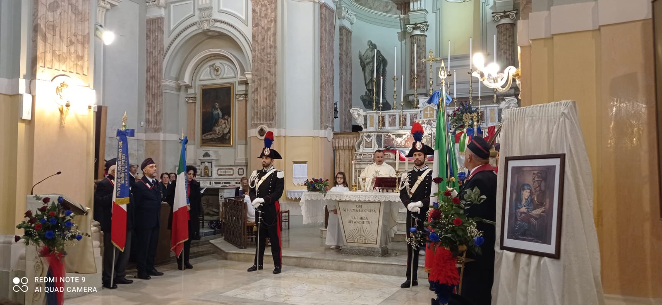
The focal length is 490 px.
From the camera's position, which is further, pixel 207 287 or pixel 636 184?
pixel 207 287

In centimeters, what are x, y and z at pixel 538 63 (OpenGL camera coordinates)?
(203, 87, -475)

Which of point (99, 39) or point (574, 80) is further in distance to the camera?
point (99, 39)

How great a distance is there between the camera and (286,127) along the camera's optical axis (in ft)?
44.6

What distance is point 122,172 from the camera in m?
6.59

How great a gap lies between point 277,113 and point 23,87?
798 centimetres

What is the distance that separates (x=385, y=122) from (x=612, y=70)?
9418mm

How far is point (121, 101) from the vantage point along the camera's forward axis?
14.4 m

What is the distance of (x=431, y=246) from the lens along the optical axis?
151 inches

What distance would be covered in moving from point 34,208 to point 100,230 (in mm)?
1520

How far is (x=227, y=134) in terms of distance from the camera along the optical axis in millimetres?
15477

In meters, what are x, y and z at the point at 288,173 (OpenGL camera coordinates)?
(-1.18, -0.58, -13.55)

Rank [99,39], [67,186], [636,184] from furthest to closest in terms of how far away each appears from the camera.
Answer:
[99,39], [67,186], [636,184]

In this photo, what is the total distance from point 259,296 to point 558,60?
436 cm

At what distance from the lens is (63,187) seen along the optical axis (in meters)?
6.27

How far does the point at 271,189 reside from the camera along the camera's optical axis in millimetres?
7711

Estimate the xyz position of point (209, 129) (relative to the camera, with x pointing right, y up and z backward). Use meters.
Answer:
(-3.94, 0.73, -15.77)

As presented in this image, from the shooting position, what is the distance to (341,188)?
9.53 meters

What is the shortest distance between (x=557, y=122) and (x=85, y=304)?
5526 millimetres

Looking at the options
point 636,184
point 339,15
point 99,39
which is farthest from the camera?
point 339,15

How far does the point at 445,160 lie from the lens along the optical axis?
5152mm

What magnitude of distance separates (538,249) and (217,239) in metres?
8.31

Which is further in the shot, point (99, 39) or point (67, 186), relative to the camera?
point (99, 39)
